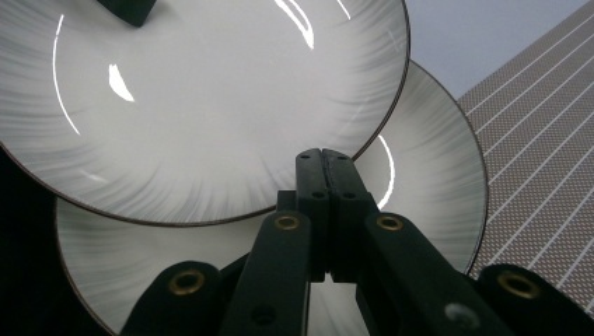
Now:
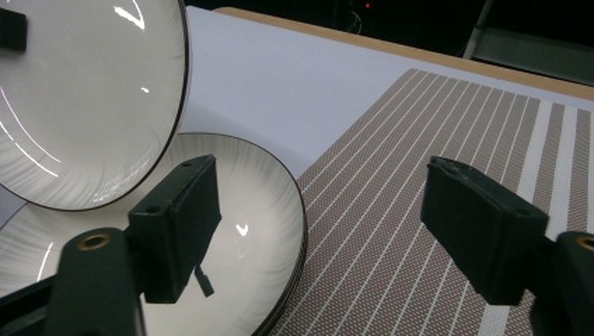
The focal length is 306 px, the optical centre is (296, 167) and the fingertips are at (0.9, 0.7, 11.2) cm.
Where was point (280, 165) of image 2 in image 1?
[444, 95]
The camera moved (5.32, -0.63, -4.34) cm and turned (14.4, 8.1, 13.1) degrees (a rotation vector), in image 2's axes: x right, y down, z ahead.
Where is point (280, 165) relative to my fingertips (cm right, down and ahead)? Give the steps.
Same point in image 1: (444, 95)
Lens distortion: small
Corrected for the turn = (444, 95) rotated by (-14.4, -8.1, -13.1) degrees = (380, 150)
Shift in x = 380 − 280 = 100 px
Pixels from centre = 380 − 296 = 84 px
Depth = (focal length × move right − pixels from centre × move ahead) / shift = (306 × 5.32 − 84 × (-4.34)) / 100 = (1627.92 − (-364.56)) / 100 = 1992.48 / 100 = 19.9 cm
Right of the camera = (x − centre x) × depth / focal length = (280 − 296) × 19.9 / 306 = -1.0 cm
Down from the camera = (y − centre y) × depth / focal length = (165 − 167) × 19.9 / 306 = -0.1 cm
Offset = (right, down, depth) − fingertips = (-1.0, -0.1, 19.9) − (0.9, 0.7, 11.2) = (-1.9, -0.8, 8.7) cm
Is that point where the fingertips would close? no
